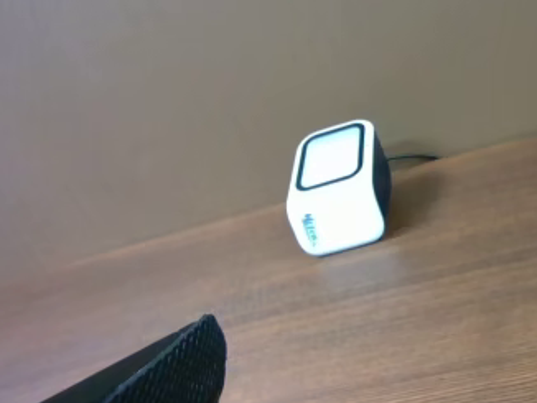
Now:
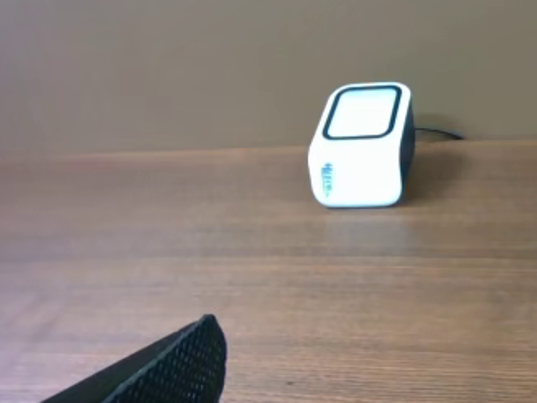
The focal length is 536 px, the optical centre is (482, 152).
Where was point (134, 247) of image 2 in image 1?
[139, 340]
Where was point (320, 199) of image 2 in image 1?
[308, 250]
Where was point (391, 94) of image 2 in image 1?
[355, 132]
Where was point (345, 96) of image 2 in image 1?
[311, 145]
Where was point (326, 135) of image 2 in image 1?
[300, 187]
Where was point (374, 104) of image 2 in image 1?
[341, 146]
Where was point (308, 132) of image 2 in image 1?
[285, 187]
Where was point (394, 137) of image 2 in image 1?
[365, 173]
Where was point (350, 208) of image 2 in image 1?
[338, 252]
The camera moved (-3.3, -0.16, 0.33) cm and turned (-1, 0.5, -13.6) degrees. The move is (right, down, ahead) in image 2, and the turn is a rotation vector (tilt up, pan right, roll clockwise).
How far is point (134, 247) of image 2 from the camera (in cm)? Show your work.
Same point in image 1: (139, 340)
Lens distortion: small
With the camera's turn undone = (139, 340) rotated by (1, -0.5, 13.6) degrees = (100, 244)
Shift in x = 100 - 134 = -34 px
Pixels from centre = 100 - 482 = -382 px
Depth = (focal length * move right - pixels from centre * move ahead) / shift = (536 * (-3.3) - (-382) * 0.33) / (-34) = (-1768.8 - (-126.06)) / (-34) = -1642.74 / (-34) = 48.3 cm
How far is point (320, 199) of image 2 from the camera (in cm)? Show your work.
Same point in image 1: (308, 250)
Lens distortion: small
With the camera's turn undone = (308, 250) rotated by (1, -0.5, 13.6) degrees = (286, 197)
Shift in x = 286 - 320 = -34 px
Pixels from centre = 286 - 482 = -196 px
Depth = (focal length * move right - pixels from centre * move ahead) / shift = (536 * (-3.3) - (-196) * 0.33) / (-34) = (-1768.8 - (-64.68)) / (-34) = -1704.12 / (-34) = 50.1 cm
